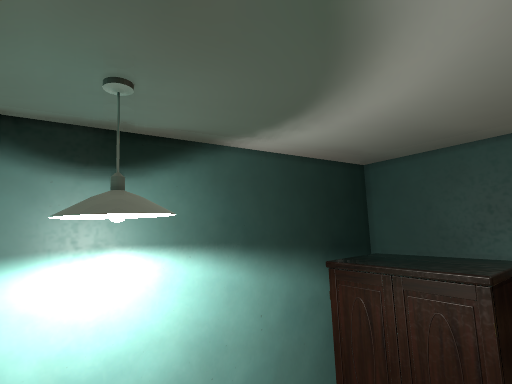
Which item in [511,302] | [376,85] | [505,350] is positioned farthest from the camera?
[511,302]

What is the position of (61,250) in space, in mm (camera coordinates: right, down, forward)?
(-785, 236, 1196)

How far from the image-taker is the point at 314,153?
2.000 m

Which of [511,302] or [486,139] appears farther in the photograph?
[486,139]

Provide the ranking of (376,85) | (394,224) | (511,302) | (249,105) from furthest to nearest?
(394,224) → (511,302) → (249,105) → (376,85)

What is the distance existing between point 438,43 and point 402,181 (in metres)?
1.580

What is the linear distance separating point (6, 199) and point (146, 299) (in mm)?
684

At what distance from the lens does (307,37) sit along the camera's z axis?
0.746m

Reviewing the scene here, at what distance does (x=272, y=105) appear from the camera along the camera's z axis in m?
1.163

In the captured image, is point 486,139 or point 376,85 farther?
point 486,139

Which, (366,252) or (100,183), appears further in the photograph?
(366,252)

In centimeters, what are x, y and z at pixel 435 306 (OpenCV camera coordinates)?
(88.2, 56.3, 145.6)

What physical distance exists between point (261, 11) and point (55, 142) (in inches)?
40.91

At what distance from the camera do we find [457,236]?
191.6 centimetres

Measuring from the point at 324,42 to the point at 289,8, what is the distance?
16.5 cm

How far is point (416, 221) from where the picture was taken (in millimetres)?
2128

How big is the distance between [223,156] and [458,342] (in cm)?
147.5

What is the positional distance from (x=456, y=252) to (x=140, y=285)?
75.24 inches

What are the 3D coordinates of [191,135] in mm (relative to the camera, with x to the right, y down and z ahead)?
(-325, -285, 1495)

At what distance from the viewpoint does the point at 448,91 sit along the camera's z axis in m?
1.105

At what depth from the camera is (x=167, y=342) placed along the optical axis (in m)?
1.396

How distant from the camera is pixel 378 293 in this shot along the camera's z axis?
1.702 metres

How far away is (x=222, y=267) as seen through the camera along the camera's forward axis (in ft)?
5.280
